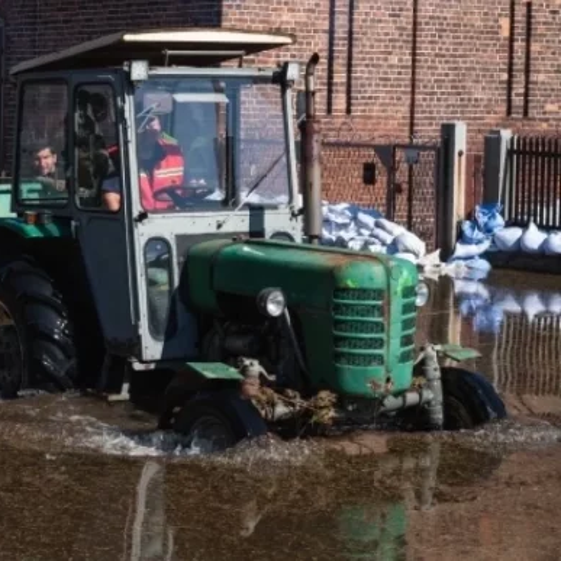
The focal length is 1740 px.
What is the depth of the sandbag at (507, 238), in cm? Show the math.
Endpoints: (492, 238), (520, 238)
Real size ≈ 29.8 cm
Size in the image = 520 - 492 = 28 px
Depth = focal length * real size / size in the image = 1740 * 29.8 / 28 = 1851.9 cm
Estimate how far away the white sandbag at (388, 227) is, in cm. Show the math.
Endpoints: (375, 220), (402, 233)
Real size ≈ 31.4 cm
Size in the image = sqrt((402 - 375)^2 + (233 - 220)^2) = 30 px
Depth = focal length * real size / size in the image = 1740 * 31.4 / 30 = 1821.2 cm
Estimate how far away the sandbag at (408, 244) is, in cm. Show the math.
Endpoints: (394, 237), (425, 252)
Real size ≈ 35.7 cm
Size in the image = sqrt((425 - 394)^2 + (252 - 237)^2) = 34 px
Depth = focal length * real size / size in the image = 1740 * 35.7 / 34 = 1827.0 cm
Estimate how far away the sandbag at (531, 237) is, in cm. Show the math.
Endpoints: (531, 222), (531, 253)
Real size ≈ 32.7 cm
Size in the image = 253 - 222 = 31 px
Depth = focal length * real size / size in the image = 1740 * 32.7 / 31 = 1835.4 cm
